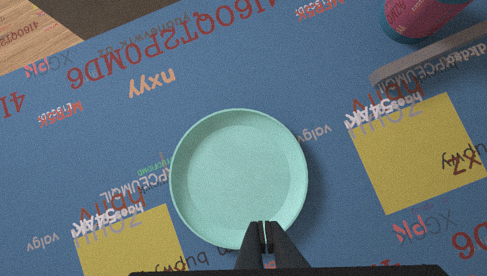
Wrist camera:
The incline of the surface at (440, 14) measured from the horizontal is 90°.
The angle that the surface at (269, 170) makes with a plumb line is 90°.
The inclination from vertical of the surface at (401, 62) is 90°.
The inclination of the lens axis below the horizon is 82°.
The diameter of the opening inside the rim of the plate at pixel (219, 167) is 0.131 m.
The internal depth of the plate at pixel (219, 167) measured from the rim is 0.011 m.
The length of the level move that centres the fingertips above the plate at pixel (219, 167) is 0.035 m.
